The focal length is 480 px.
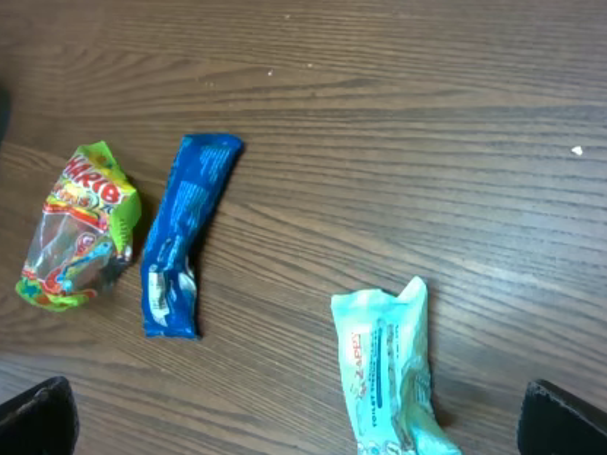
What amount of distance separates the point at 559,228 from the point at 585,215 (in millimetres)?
17

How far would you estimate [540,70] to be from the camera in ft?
1.082

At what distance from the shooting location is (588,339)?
0.295 m

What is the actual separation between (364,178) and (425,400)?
165 mm

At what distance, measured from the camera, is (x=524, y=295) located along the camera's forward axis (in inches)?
12.31

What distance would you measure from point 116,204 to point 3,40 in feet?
1.119

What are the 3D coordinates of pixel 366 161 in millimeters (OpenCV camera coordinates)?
(49, -51, 369)

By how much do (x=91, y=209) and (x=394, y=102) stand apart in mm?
282

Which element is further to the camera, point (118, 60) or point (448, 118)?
point (118, 60)

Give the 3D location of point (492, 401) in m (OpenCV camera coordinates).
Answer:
(0.124, 0.115, 0.311)

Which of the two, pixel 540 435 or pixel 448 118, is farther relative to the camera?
pixel 448 118

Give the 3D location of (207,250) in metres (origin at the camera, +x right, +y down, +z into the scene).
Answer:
(-0.084, 0.020, 0.414)

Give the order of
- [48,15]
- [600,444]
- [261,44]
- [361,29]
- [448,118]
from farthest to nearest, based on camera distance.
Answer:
[48,15], [261,44], [361,29], [448,118], [600,444]

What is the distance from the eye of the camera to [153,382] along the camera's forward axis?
0.416m

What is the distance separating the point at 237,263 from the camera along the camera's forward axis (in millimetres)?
401

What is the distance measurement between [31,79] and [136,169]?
212mm

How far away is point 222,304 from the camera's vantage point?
1.314 feet

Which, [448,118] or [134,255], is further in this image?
[134,255]

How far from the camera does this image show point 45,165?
513 millimetres

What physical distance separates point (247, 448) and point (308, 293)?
133 mm

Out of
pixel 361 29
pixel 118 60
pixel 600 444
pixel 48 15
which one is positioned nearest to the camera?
pixel 600 444

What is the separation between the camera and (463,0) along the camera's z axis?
359 millimetres

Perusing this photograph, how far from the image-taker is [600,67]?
31.5cm
